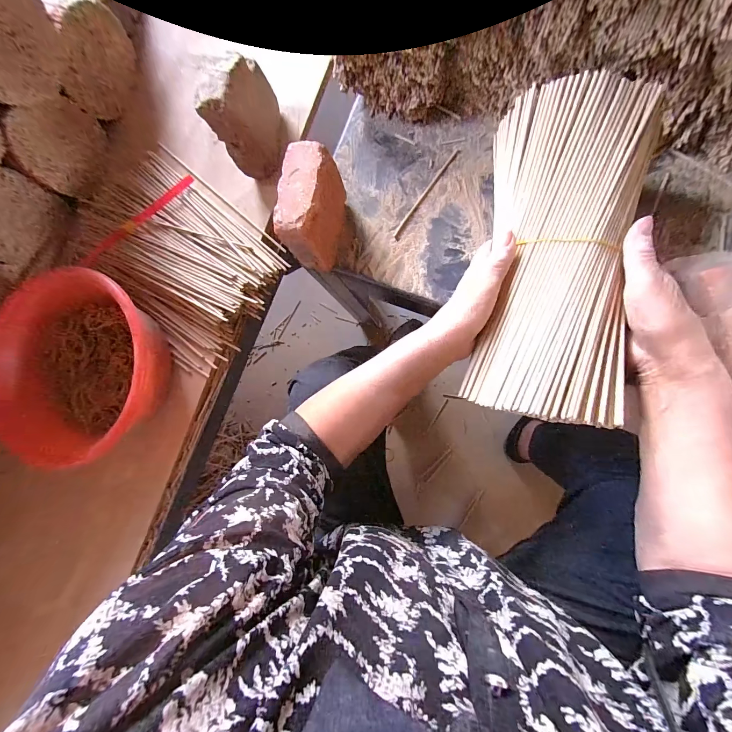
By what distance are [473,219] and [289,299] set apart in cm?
61.6

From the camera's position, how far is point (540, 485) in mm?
760

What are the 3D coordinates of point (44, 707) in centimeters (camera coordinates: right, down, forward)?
(-12.1, 12.9, 12.0)

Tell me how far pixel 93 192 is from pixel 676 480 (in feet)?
2.769

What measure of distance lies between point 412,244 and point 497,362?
231 millimetres

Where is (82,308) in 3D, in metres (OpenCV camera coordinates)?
(-0.413, -0.084, 0.463)

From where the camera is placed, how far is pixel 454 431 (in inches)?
33.59

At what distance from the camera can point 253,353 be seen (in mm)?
950

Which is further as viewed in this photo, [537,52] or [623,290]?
[537,52]

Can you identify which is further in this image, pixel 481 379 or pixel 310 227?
pixel 310 227

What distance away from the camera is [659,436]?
0.960 feet

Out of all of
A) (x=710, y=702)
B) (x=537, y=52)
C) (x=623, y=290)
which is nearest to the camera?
(x=710, y=702)

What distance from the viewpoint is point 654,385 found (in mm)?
291

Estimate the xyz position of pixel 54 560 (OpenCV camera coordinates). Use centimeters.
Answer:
(-86.4, 53.8, 88.1)

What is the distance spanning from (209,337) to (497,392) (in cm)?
40.4

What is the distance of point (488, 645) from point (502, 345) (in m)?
0.237

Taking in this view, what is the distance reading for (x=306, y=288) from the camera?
92.6 centimetres

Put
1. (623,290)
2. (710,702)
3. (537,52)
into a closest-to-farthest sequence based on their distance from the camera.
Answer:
(710,702) < (623,290) < (537,52)

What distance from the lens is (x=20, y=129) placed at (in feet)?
1.454

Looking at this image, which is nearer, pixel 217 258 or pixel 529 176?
pixel 529 176

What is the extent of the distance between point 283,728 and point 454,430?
0.764 m

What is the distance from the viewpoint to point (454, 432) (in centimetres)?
85.4

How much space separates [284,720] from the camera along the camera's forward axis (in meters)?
0.141
